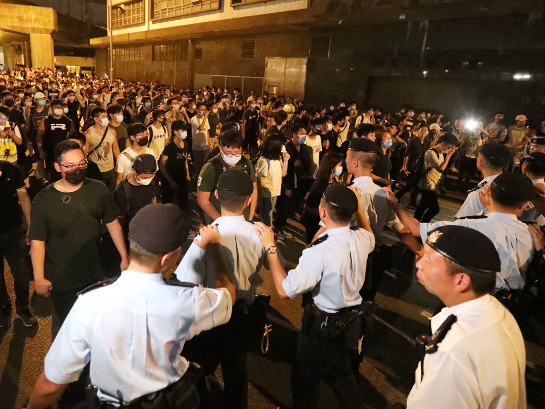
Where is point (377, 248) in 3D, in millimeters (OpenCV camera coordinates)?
(1125, 472, 4159)

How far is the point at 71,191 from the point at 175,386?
1.94m

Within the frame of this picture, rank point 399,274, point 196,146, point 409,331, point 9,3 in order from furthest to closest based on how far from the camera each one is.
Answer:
point 9,3, point 196,146, point 399,274, point 409,331

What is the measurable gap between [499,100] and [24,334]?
1611 cm

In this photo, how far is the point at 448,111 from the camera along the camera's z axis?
15.9 m

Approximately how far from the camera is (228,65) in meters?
26.1

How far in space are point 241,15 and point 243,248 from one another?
2369 cm

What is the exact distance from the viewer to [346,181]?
5.74 meters

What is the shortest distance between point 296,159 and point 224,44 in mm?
22396

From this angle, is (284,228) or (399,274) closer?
(399,274)

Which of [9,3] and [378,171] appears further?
[9,3]

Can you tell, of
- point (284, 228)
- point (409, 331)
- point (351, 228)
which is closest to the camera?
point (351, 228)

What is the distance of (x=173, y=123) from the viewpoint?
19.2 ft

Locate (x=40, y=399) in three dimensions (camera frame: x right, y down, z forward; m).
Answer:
(-1.15, 0.97, 1.80)

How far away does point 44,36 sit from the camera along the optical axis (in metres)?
38.6

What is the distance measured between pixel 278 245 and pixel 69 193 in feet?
12.9

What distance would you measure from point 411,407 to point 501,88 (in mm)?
15659

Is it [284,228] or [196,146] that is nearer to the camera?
[284,228]

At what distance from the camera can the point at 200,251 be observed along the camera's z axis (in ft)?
8.39

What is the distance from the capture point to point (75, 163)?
2.99 m

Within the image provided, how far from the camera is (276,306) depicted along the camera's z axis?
4.65 m

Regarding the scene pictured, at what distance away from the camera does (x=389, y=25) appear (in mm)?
17244

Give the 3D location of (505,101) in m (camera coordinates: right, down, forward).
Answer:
(8.42, -3.72, 14.30)
